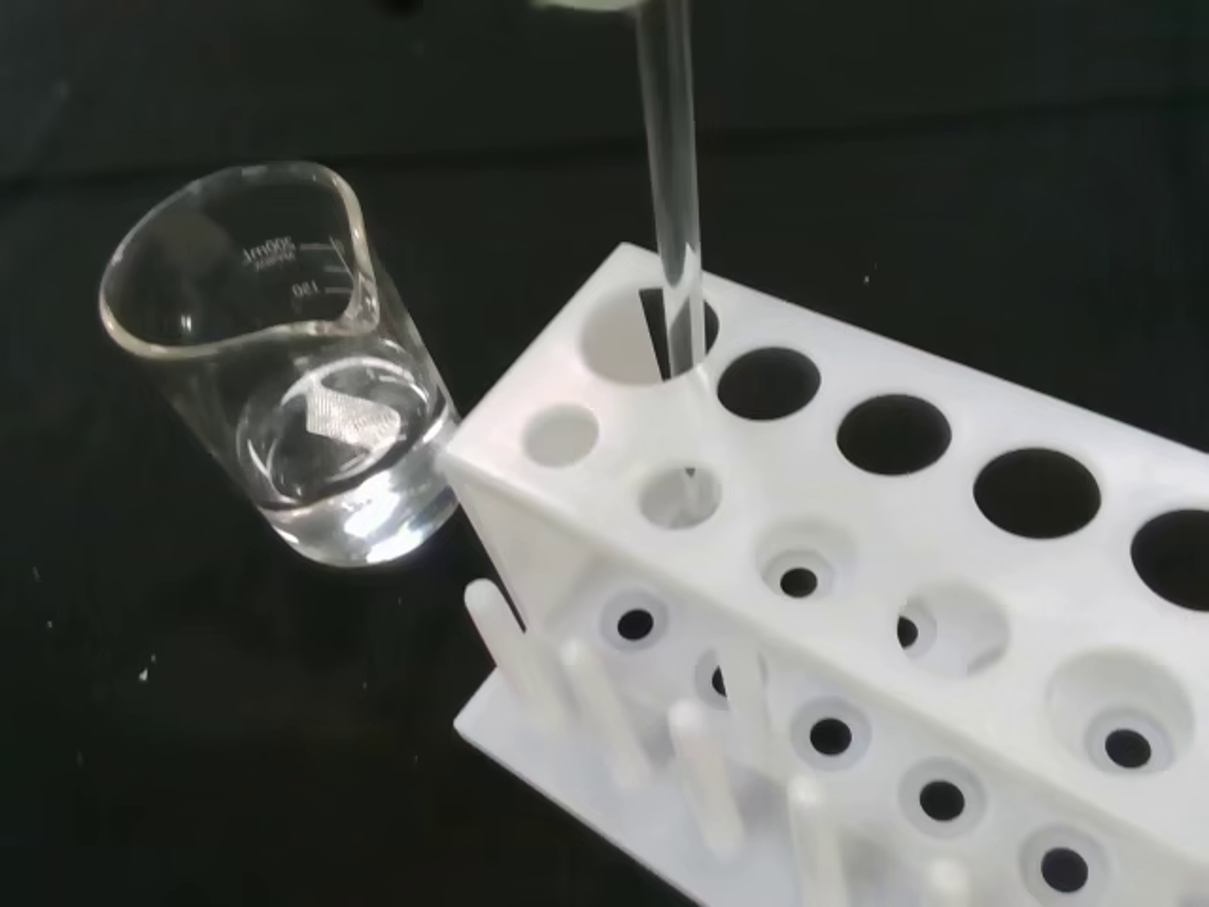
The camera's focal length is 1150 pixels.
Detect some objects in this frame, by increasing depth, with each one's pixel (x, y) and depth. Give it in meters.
- white plastic test tube rack: [824, 613]; 0.204 m
- clear glass beaker: [257, 301]; 0.330 m

